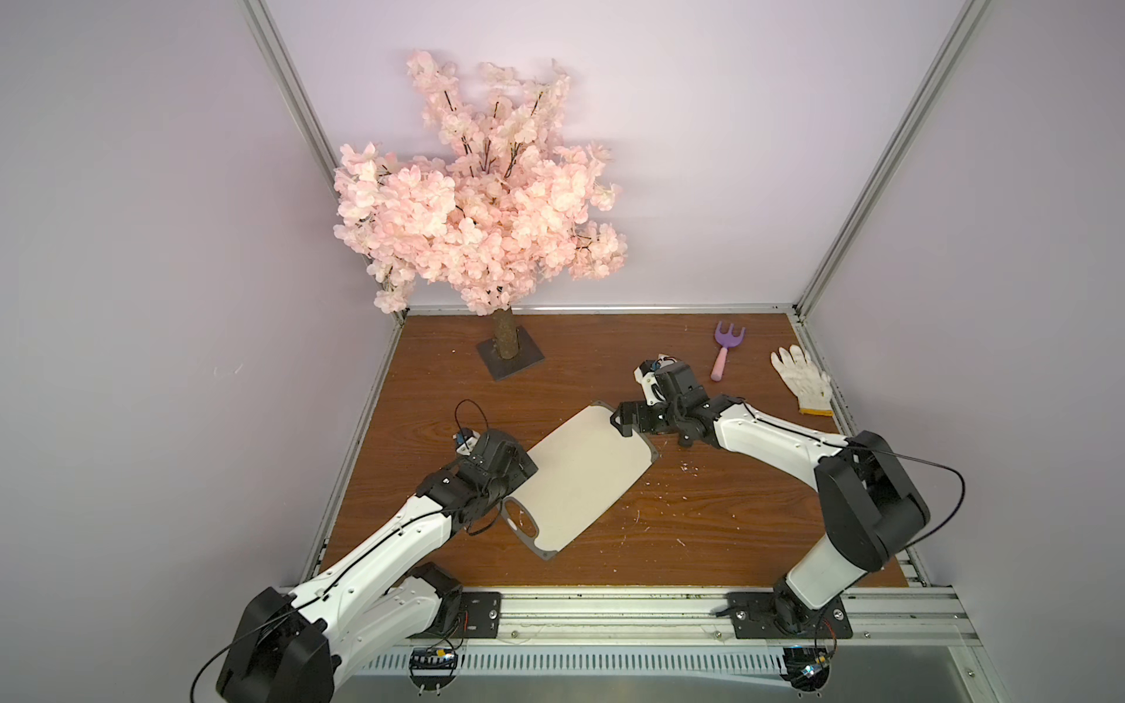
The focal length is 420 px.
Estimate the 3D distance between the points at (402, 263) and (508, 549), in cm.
57.8
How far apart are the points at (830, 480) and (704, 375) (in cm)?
63.3
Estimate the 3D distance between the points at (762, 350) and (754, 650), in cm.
67.7
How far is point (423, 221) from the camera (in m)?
0.635
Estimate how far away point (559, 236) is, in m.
0.725
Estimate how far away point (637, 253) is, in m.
1.195
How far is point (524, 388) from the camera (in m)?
1.095
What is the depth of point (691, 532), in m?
0.837
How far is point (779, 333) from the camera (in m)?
1.182
